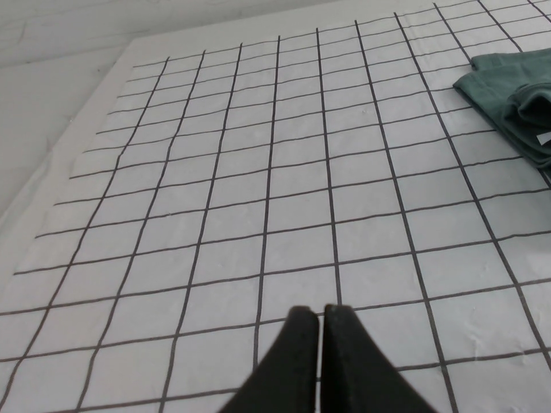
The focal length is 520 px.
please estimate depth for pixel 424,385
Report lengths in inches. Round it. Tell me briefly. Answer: That's 9 inches.
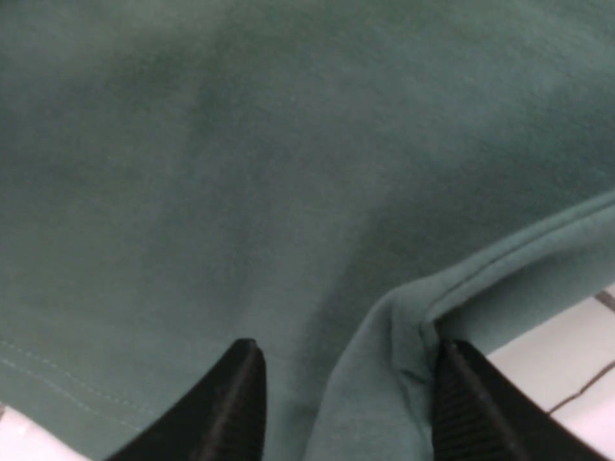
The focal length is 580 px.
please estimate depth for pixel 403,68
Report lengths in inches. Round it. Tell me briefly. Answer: That's 4 inches.
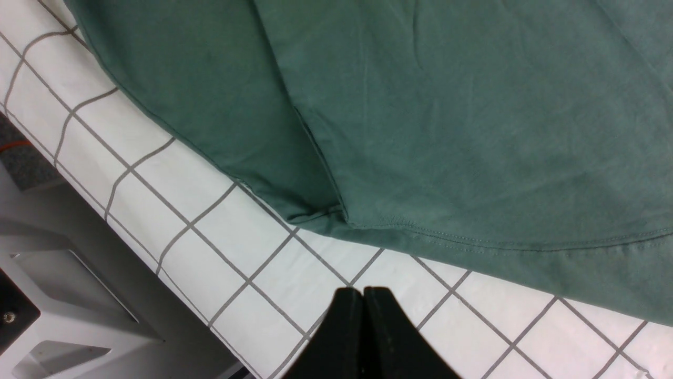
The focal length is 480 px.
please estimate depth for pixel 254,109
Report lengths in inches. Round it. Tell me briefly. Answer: That's 12 inches.
